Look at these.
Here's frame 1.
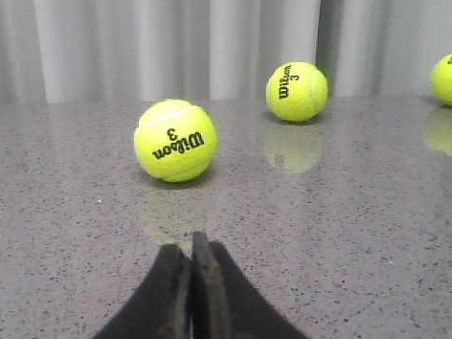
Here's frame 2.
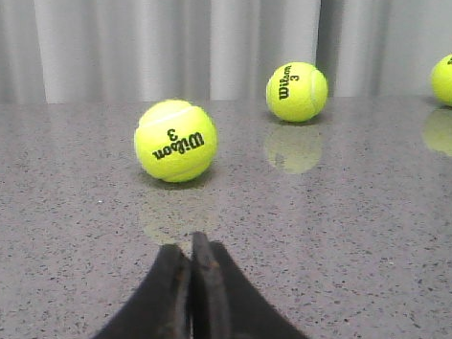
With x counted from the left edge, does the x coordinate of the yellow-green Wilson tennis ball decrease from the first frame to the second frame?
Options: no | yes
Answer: yes
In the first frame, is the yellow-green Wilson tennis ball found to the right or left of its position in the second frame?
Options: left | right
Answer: right
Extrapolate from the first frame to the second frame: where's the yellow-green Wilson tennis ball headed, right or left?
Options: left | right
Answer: left
